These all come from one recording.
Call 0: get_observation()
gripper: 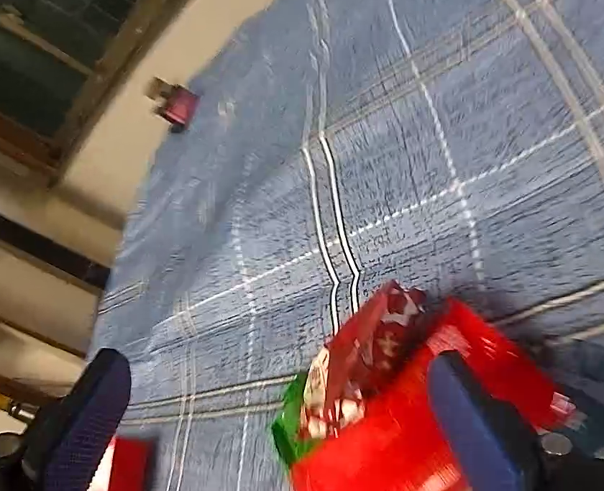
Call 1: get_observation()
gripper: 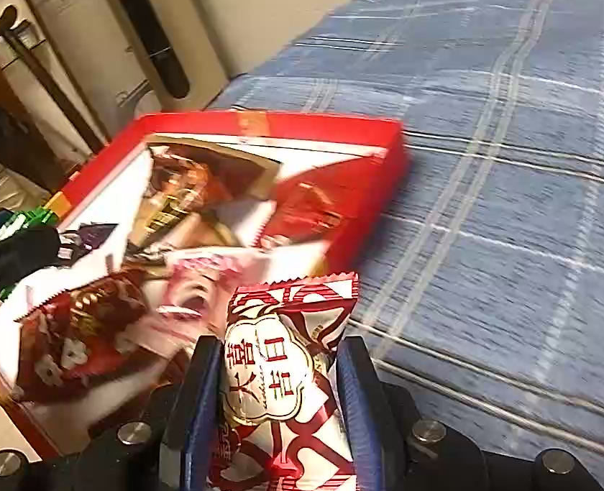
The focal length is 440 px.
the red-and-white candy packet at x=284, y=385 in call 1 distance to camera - 10.9 cm
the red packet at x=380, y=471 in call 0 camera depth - 14.5 cm
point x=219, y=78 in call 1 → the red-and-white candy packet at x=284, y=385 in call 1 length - 214.8 cm
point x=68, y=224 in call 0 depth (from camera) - 190.5 cm
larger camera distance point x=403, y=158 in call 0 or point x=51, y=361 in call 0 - point x=51, y=361 in call 0
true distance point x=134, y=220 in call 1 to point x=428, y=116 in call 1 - 22.3 cm
